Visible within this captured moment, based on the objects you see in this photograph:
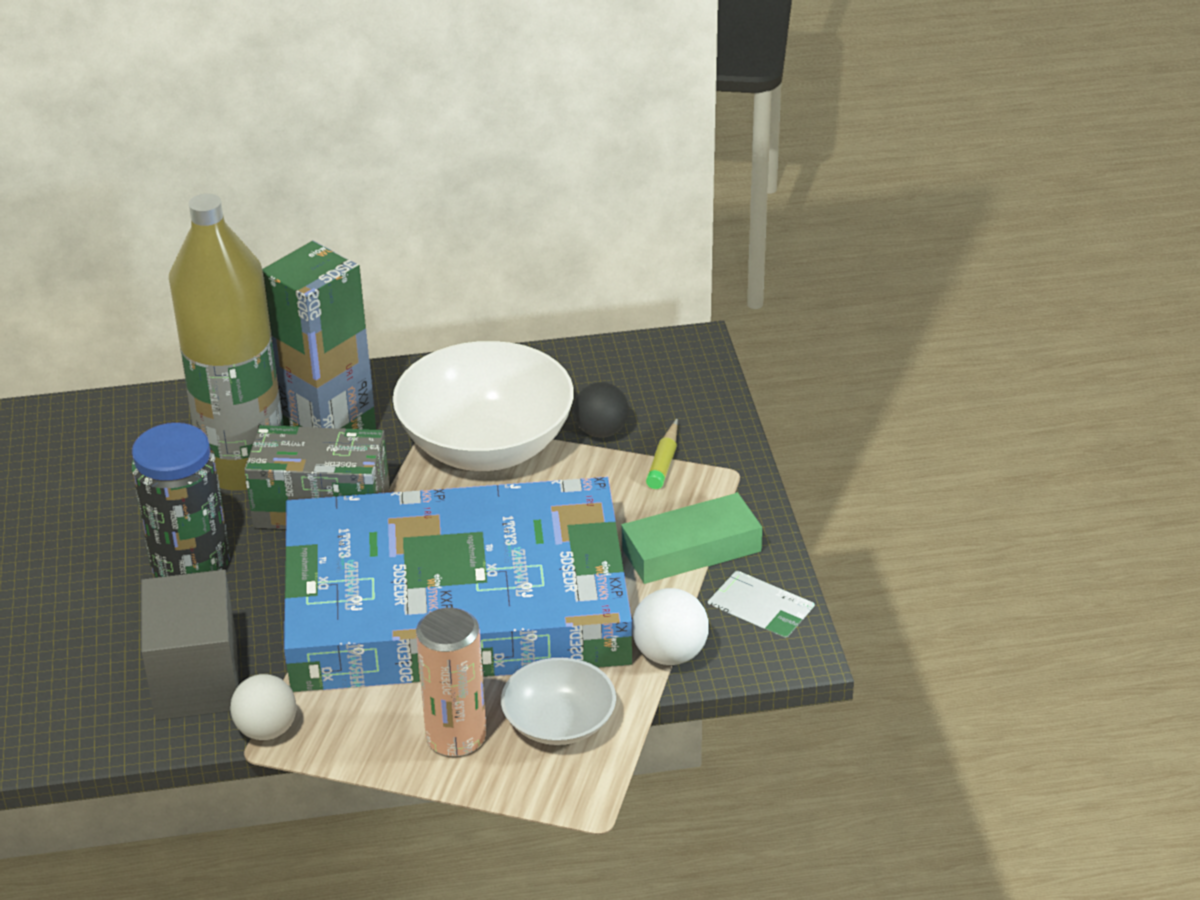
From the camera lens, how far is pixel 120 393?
2330 millimetres

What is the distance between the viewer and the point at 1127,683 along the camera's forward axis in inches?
123.98

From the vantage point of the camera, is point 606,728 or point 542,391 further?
point 542,391

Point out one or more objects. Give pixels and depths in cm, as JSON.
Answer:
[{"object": "card", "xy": [761, 604], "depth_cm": 206.1}, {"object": "ball", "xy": [263, 707], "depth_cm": 189.7}]

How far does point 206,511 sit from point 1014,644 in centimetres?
153.5

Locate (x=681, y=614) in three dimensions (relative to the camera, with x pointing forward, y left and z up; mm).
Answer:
(1957, -72, -146)

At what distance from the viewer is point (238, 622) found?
2053mm

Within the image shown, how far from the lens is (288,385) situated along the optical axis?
2.207 meters

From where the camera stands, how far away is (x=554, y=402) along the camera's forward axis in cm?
225.0

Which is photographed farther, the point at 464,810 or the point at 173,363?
the point at 464,810

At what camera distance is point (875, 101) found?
4434 millimetres

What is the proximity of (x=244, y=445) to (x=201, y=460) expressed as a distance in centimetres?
15.4

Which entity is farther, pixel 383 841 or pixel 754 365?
pixel 754 365

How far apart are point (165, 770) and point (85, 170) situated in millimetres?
713

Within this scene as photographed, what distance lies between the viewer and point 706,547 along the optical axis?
2.086 metres

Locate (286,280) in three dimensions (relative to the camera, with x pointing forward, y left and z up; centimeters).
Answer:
(212.3, 30.2, 16.3)

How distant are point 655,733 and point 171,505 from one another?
43.99 inches

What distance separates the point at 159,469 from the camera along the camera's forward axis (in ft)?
6.562
